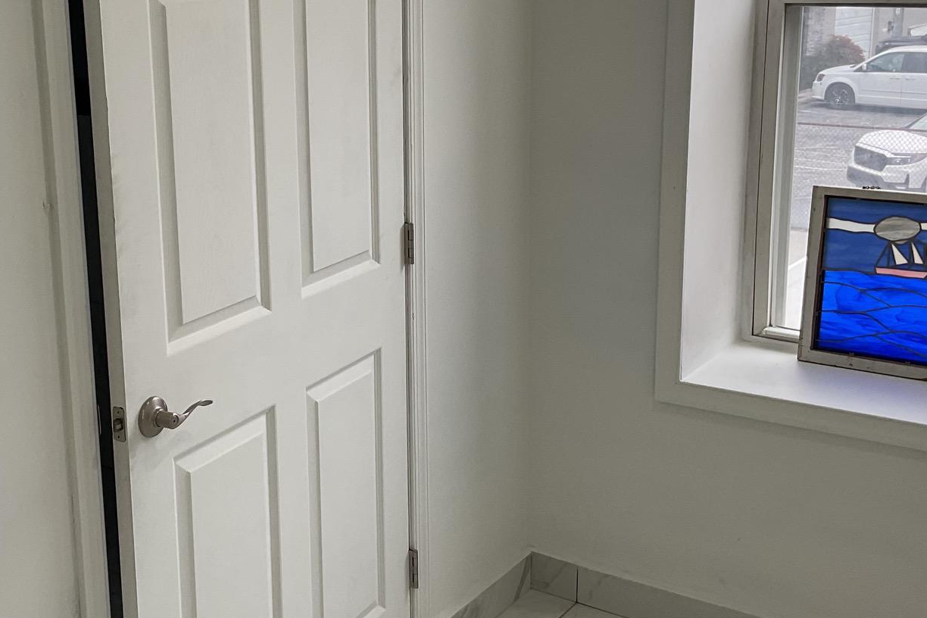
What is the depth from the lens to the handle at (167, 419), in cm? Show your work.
Edge pixels: (138, 431), (213, 401)
Actual size across the view ≈ 13.1 cm
Size in the image = sqrt((213 - 138)^2 + (431 - 401)^2) = 81 px
Focal length ≈ 1300 px
Distance = focal length * actual size / size in the image = 1300 * 13.1 / 81 = 210.2 cm
